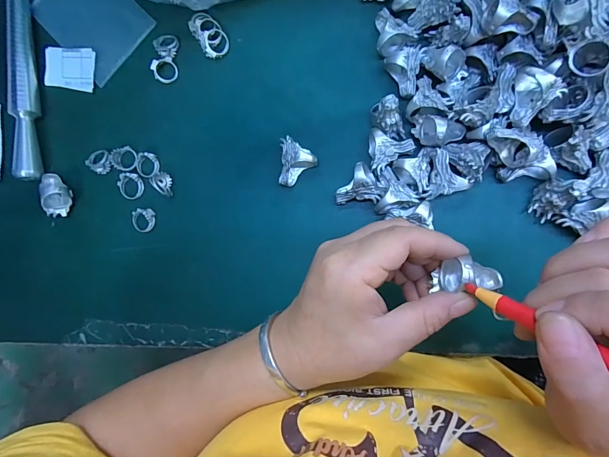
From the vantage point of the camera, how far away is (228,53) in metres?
0.314

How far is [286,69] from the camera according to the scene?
309mm

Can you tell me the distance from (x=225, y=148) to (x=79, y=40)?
178mm

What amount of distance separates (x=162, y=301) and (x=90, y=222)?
10.3 cm

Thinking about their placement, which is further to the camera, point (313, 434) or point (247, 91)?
point (247, 91)

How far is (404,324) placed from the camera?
17.9cm

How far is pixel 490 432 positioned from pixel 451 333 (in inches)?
3.96

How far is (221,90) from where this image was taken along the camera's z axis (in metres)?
0.314

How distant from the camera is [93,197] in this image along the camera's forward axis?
33.4cm

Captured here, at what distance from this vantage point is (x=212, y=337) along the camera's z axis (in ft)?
1.034

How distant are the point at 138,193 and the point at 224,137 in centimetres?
9.5

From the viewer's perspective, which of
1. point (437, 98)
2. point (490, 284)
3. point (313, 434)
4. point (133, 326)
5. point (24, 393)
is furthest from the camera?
point (24, 393)

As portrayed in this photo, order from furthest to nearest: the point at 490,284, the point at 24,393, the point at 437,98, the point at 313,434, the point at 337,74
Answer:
the point at 24,393, the point at 337,74, the point at 437,98, the point at 490,284, the point at 313,434

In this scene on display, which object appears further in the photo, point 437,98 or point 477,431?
point 437,98

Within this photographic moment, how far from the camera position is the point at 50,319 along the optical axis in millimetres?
348

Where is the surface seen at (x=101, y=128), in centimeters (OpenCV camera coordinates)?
(-18.7, -9.3, 33.3)

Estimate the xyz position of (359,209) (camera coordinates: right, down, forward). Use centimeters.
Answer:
(4.8, -1.7, 29.3)

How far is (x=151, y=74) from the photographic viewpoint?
317 mm

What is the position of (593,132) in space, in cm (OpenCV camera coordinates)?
(20.9, -7.0, 23.9)

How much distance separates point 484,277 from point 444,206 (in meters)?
0.091

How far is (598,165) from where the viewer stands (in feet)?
0.807

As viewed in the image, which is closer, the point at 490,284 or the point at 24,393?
the point at 490,284

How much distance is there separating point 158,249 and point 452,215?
26.1 centimetres
